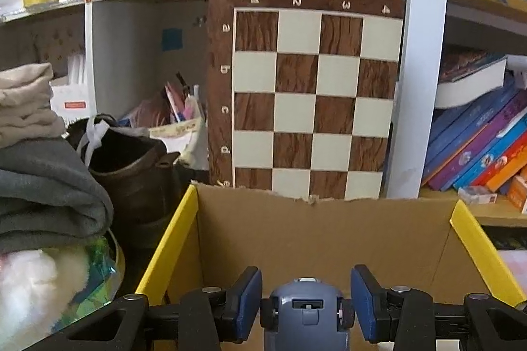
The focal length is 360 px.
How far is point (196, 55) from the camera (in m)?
0.62
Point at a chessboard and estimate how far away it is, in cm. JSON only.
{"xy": [304, 69], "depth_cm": 25.4}
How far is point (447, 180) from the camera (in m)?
0.50
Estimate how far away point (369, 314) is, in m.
0.10
